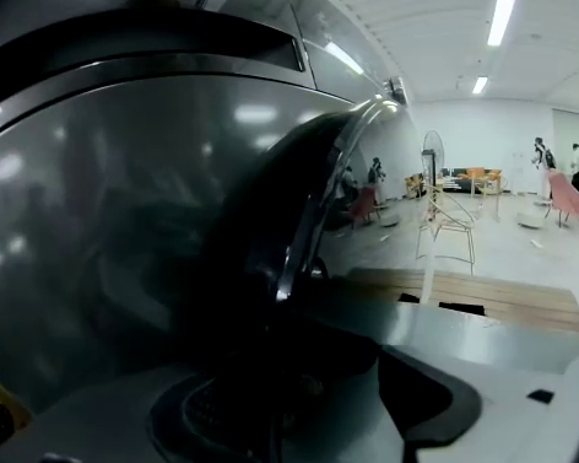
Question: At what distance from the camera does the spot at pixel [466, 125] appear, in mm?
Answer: 3398 mm.

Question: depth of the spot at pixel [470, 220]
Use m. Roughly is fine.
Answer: 2.11 m.

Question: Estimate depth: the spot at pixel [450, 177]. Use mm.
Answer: 4036 mm.

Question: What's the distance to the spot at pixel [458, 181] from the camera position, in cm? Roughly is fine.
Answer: 372 cm.

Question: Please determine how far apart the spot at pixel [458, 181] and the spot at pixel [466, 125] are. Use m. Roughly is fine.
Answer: 1.65 m.

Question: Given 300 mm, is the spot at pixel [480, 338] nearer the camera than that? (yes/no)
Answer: No.

